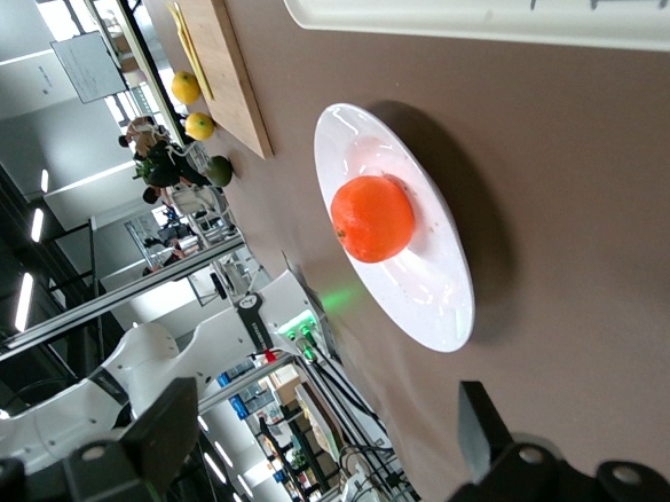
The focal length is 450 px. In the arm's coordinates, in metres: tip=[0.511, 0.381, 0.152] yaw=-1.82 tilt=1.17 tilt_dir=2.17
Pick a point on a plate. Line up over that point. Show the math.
Plate: at (433, 290)
Going straight down, the gripper lands at: (594, 219)
Offset right in the picture ≈ -0.080 m
Offset up in the picture ≈ -0.162 m
Picture right, in the arm's axes = (cos(yaw), sin(yaw)) = (cos(-1.82), sin(-1.82)) = (-0.247, -0.969)
Picture up, in the arm's axes = (-sin(yaw), cos(yaw)) = (0.969, -0.247)
Move = offset right × picture right + offset up × picture up = -0.080 × (-0.247, -0.969) + (-0.162) × (0.969, -0.247) = (-0.137, 0.118) m
New position = tip + move = (0.511, 0.381) + (-0.137, 0.118) = (0.374, 0.499) m
Length of the move = √((-0.137)² + 0.118²) = 0.181 m
Already lined up (within 0.02 m)? 0.181 ≥ 0.02, so no
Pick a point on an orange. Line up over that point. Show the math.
Orange: at (373, 218)
Going straight down, the gripper lands at: (594, 219)
Offset right in the picture ≈ -0.129 m
Offset up in the picture ≈ -0.095 m
Picture right, in the arm's axes = (cos(yaw), sin(yaw)) = (cos(-1.82), sin(-1.82)) = (-0.247, -0.969)
Picture up, in the arm's axes = (-sin(yaw), cos(yaw)) = (0.969, -0.247)
Move = offset right × picture right + offset up × picture up = -0.129 × (-0.247, -0.969) + (-0.095) × (0.969, -0.247) = (-0.060, 0.148) m
New position = tip + move = (0.511, 0.381) + (-0.060, 0.148) = (0.451, 0.529) m
Length of the move = √((-0.060)² + 0.148²) = 0.160 m
Already lined up (within 0.02 m)? 0.160 ≥ 0.02, so no
